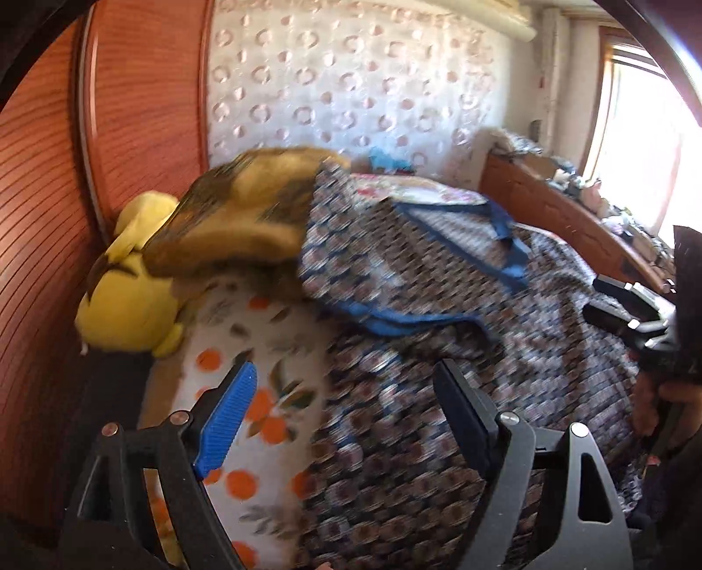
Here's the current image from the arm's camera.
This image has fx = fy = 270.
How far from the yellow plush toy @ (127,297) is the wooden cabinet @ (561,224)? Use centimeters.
about 188.2cm

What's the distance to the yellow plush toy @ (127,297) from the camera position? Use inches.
about 13.1in

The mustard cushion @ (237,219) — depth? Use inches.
about 7.9in

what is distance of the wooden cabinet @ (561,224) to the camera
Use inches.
about 45.9in

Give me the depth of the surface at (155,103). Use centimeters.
about 48.3cm

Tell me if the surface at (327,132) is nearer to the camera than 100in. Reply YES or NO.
YES

